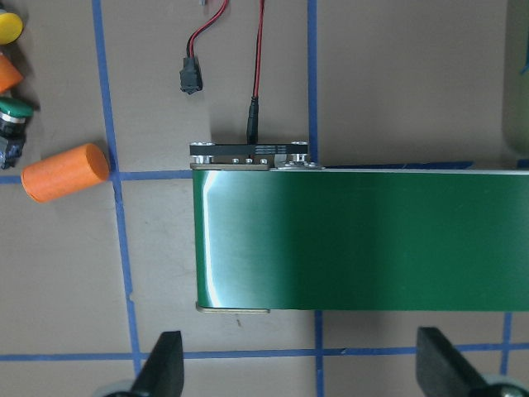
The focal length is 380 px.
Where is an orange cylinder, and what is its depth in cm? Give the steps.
Pixel: (74, 169)
Endpoints: (25, 188), (105, 158)
Size in pixels = sqrt((105 - 25)**2 + (188 - 158)**2) = 85 px
True size ~ 9.2 cm
Distance = focal length * true size / size in pixels = 380 * 9.2 / 85 = 41.1 cm
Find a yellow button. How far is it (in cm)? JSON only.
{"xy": [11, 25], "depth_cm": 41.7}
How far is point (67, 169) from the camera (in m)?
0.422
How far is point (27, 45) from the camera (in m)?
0.438
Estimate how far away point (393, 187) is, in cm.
38.5
